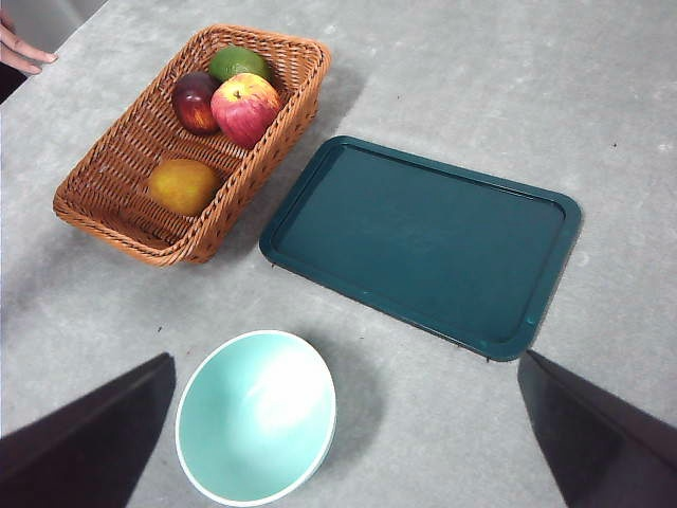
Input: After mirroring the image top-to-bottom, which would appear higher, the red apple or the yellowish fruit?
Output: the yellowish fruit
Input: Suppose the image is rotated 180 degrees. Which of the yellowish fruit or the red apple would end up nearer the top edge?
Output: the yellowish fruit
